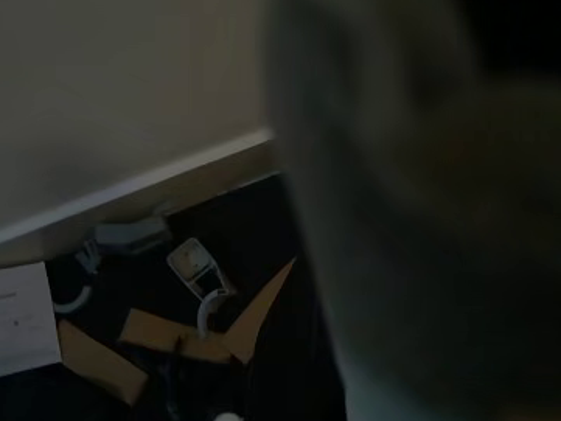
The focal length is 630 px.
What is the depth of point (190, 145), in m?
0.684
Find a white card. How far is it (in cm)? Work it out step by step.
Pixel: (10, 330)
Opposite edges: (0, 270), (15, 371)
Span in pixels = √((15 - 0)² + (371 - 270)²) = 102 px
Real span ≈ 11.3 cm
Depth = focal length · real span / span in pixels = 630 · 11.3 / 102 = 69.8 cm
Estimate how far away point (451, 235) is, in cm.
7.2
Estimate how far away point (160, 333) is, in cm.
69.9
